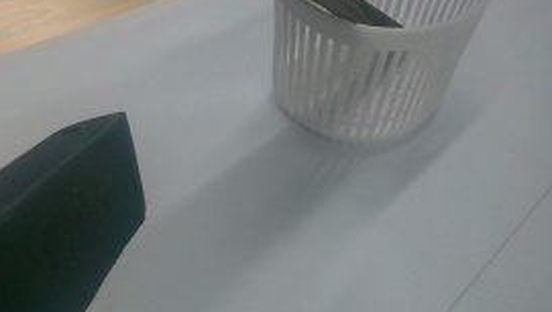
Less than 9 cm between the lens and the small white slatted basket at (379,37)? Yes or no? no
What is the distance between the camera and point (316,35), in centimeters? 22.1
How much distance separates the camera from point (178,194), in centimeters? 24.9
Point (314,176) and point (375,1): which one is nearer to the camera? point (314,176)
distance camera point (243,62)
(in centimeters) 31.9
